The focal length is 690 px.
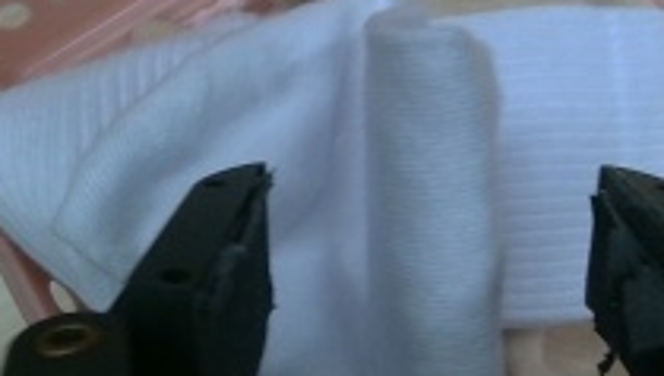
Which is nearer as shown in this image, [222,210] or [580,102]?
[222,210]

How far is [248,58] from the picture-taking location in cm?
13.2

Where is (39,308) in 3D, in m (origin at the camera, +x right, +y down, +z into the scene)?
(-0.056, 0.023, 0.136)

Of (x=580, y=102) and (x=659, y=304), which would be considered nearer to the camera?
(x=659, y=304)

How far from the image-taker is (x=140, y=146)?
13.1cm

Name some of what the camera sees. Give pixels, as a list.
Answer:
- folded white sock [336, 121]

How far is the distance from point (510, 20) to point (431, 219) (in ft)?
0.223

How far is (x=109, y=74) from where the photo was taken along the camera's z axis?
142 mm

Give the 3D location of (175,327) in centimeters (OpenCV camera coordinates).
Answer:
(-1.6, 1.4, 7.0)

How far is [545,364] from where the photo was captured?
0.155 m

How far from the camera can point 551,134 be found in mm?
148

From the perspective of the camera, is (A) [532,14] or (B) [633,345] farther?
(A) [532,14]

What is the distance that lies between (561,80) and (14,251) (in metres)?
0.120

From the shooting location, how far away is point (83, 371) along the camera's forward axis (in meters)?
0.064

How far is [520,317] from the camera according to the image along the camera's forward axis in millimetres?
147

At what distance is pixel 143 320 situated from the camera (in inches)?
2.78

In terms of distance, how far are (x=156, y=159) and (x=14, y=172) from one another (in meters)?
0.030
